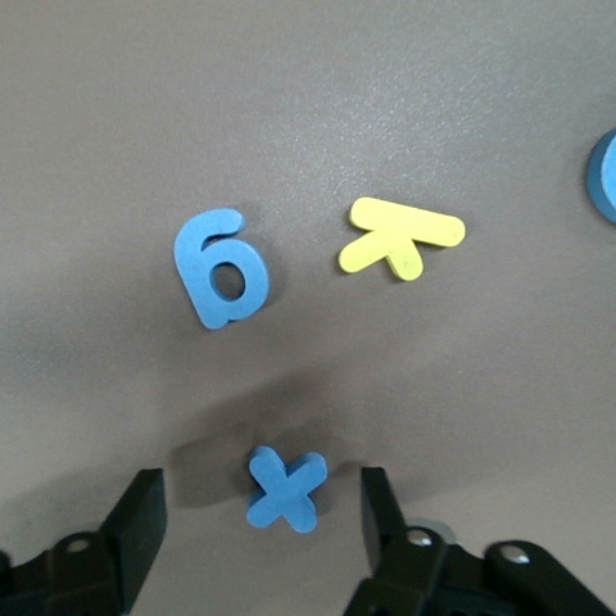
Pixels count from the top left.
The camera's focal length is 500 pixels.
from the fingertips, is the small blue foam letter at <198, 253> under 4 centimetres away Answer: no
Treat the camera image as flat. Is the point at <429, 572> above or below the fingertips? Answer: below
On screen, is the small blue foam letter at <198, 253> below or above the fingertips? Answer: above
